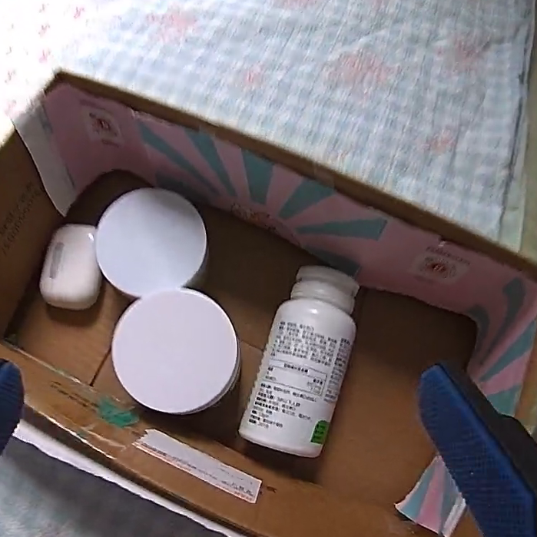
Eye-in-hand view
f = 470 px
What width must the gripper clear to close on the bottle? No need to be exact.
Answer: 5 centimetres.
